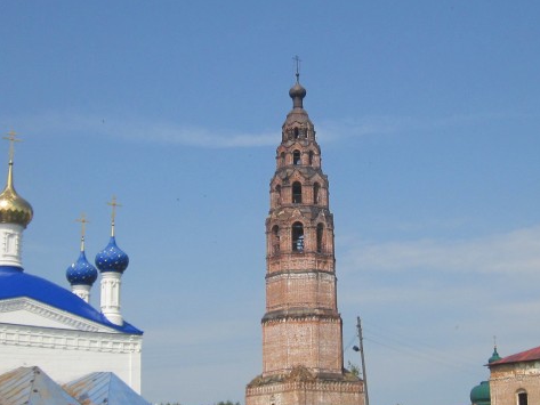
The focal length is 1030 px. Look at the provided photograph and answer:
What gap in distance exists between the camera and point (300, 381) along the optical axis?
172 feet

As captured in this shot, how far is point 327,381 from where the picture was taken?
52.8 m

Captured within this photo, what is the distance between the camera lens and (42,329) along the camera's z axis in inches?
1635

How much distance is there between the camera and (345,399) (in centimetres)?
5288

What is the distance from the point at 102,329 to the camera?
142ft

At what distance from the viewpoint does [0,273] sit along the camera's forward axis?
142ft

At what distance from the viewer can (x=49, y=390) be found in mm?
36715

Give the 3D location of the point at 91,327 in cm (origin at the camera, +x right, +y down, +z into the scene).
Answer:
(-739, 522, 4311)

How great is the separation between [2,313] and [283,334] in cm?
1706

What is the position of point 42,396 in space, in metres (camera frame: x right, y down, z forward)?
(-7.92, 6.77, 36.22)

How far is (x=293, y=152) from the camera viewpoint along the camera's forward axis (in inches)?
2233

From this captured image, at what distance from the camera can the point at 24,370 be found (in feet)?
126

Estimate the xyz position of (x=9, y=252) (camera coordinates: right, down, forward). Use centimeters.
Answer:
(-1101, 213, 4398)

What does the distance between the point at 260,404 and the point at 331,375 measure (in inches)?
159

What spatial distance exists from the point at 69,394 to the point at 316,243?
19.0 m

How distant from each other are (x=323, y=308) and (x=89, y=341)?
48.1 feet
